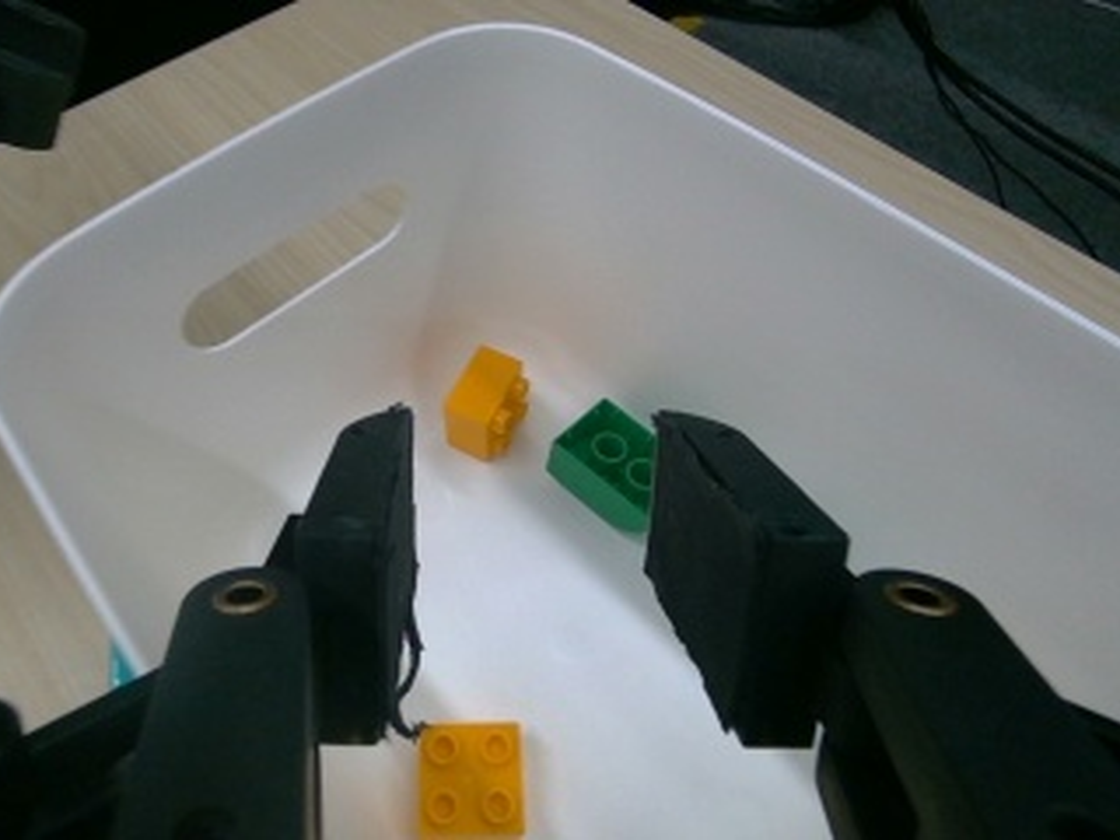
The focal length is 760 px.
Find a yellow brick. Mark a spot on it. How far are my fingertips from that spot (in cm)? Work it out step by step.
Where the fingertips would meet: pixel (527, 463), depth ≈ 11.2 cm
Yellow brick: pixel (474, 775), depth ≈ 22.7 cm
Forward = object depth − fingertip depth = 22.7 − 11.2 = 11.5 cm
Right of the fingertips ≈ -0.7 cm
Down from the fingertips ≈ 10.0 cm
Total distance = √(forward² + right² + down²) = √(11.5² + (-0.7)² + 10.0²) = 15.3 cm
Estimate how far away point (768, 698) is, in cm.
7.6
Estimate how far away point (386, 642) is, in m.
0.075
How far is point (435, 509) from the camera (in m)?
0.298
